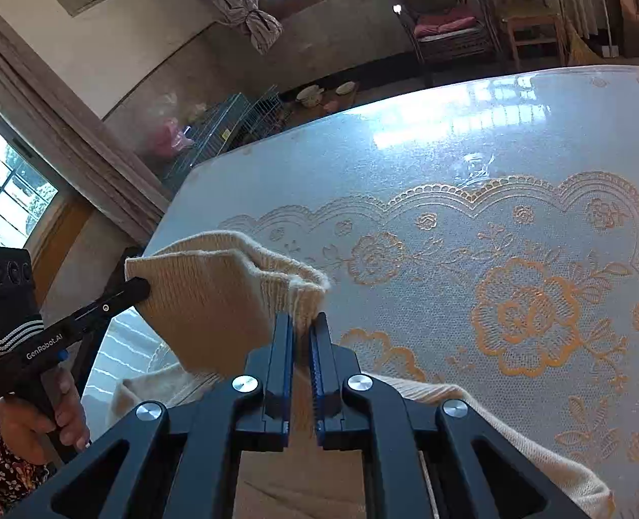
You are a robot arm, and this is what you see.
Given the point at 471,190 and the point at 331,169, return the one closer to the camera.
=> the point at 471,190
What is the true 3D distance from the point at 509,145 to the point at 328,96? No need to be exact. Say it as you would aloud.
=> two hundred thirty-eight centimetres
Is it the point at 378,58 or the point at 328,96 that's farther from the camera?
=> the point at 328,96
I need to know if the point at 152,78 is closer than 100 centimetres to the camera. (yes/no)
=> no
How far is the point at 135,46 from the point at 152,78? No need to be exact. Say it as you would aloud.
=> thirty-three centimetres
Under 50 centimetres from the camera, the point at 509,145? (yes/no)
=> yes
Find the distance between the point at 135,46 and the camera. No need to be exact. Say it as you would aloud.
=> one hundred sixty centimetres
